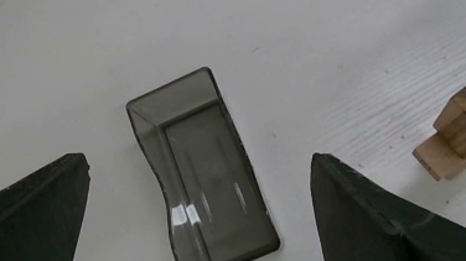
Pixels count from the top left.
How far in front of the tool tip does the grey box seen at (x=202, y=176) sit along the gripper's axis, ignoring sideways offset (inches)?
Roughly 6 in ahead of the tips.

